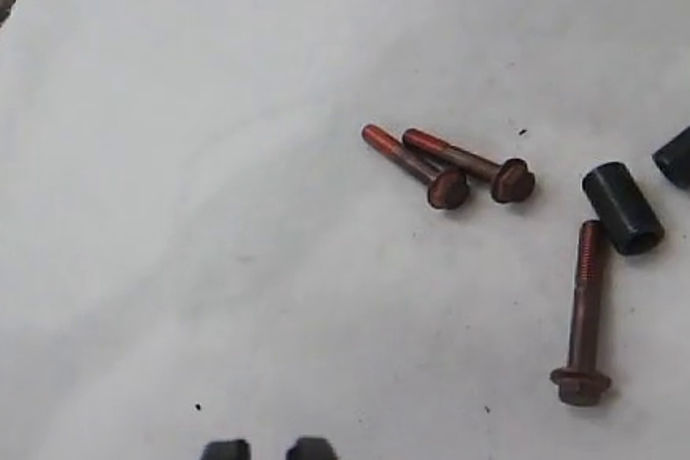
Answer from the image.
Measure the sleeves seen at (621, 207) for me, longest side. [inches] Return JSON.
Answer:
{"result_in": 1.5}
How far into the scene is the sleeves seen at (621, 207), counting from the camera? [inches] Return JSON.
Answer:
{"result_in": 11.7}
